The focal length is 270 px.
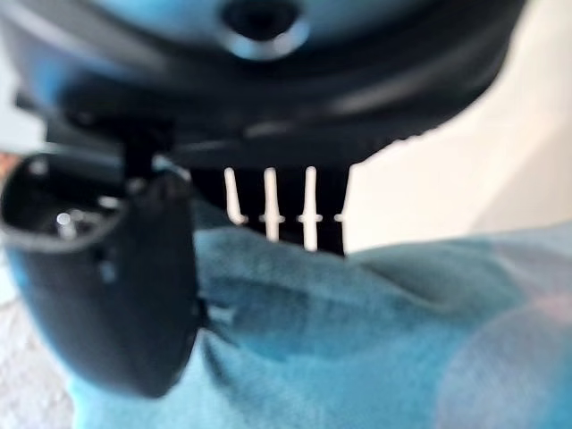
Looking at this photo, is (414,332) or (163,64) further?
(414,332)

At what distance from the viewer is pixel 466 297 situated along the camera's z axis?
0.109 metres

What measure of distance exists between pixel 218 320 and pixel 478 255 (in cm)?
12.1

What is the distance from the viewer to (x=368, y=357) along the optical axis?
9.9 cm

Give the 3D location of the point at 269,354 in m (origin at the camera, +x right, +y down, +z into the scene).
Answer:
(-0.006, 0.046, 0.095)

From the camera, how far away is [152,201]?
6.2 cm

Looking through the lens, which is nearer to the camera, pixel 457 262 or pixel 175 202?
pixel 175 202

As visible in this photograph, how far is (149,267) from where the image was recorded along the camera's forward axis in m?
0.065

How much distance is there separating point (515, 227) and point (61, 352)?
0.384 metres

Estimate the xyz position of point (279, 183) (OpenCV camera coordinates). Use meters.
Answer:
(-0.002, -0.016, 0.110)

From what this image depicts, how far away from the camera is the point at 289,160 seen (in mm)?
78

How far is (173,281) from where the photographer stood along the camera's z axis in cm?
7.4

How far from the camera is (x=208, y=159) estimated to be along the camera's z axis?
0.247 feet

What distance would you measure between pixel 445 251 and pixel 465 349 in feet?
0.154

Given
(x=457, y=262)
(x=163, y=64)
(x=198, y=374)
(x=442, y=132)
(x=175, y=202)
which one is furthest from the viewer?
(x=442, y=132)

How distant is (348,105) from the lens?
58 mm

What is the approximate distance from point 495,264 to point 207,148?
0.439 feet

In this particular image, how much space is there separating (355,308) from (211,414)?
63 mm

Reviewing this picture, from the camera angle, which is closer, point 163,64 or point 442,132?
point 163,64

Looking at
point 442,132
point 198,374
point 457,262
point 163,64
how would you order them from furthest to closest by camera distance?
point 442,132, point 457,262, point 198,374, point 163,64

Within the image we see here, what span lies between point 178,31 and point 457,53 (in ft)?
0.169

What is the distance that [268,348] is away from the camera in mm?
94

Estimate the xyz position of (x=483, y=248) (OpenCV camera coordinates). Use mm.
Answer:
(97, 12, 132)
